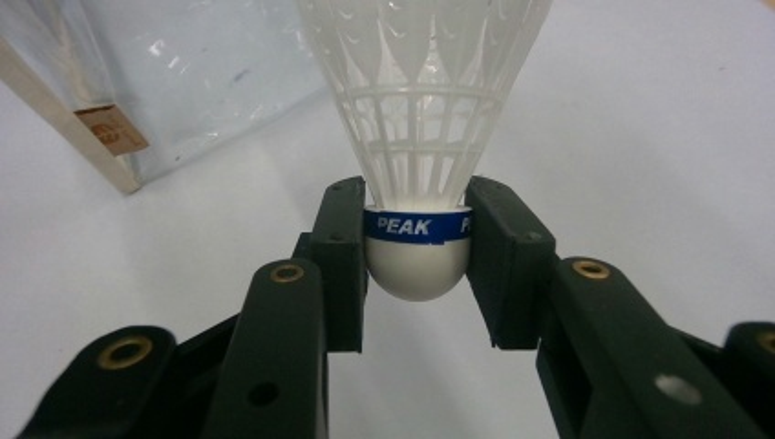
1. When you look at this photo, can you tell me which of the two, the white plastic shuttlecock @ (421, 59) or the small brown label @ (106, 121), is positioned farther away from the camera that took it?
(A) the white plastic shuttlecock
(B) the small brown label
(B)
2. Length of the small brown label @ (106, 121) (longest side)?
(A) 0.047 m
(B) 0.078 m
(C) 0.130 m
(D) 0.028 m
(D)
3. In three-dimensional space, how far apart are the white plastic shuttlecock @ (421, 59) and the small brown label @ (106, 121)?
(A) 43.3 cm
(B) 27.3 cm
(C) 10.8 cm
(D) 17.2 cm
(D)
